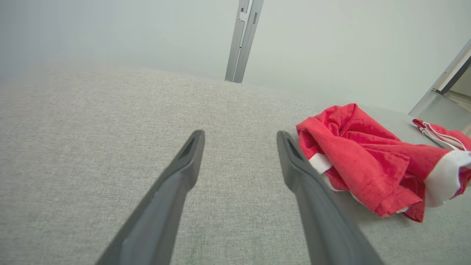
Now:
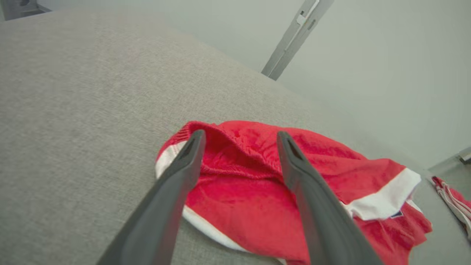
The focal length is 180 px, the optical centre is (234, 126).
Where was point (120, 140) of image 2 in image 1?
[81, 207]
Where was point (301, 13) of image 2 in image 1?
[242, 10]
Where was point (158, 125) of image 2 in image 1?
[119, 176]
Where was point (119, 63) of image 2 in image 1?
[64, 124]
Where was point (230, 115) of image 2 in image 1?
hidden
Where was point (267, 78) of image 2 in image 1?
[228, 83]
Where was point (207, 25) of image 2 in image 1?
[157, 50]
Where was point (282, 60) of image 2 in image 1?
[240, 59]
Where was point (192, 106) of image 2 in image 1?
[152, 142]
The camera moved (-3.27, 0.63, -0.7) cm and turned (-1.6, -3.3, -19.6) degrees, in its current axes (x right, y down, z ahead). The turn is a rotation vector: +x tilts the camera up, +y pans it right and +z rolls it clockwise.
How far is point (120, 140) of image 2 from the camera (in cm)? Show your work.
In image 1: (81, 207)
Lens distortion: too large to triangulate
Estimated depth ≈ 16.5 cm
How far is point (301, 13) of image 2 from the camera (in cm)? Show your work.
In image 1: (242, 10)
Lens distortion: small
With the camera's turn undone = (242, 10) rotated by (1.6, 3.3, 19.6) degrees = (293, 13)
Shift in x = 293 − 301 = -8 px, too small to triangulate
Estimated depth ≈ 58.3 cm
